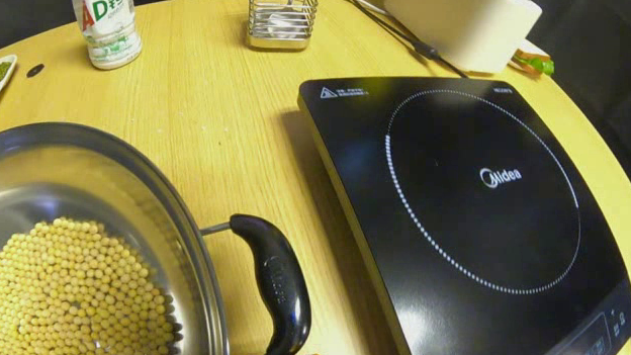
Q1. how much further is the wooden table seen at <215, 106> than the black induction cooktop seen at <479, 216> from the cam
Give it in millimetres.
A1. 100 millimetres

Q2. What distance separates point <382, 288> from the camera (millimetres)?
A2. 168 millimetres

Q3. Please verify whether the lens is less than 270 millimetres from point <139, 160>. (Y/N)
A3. Y

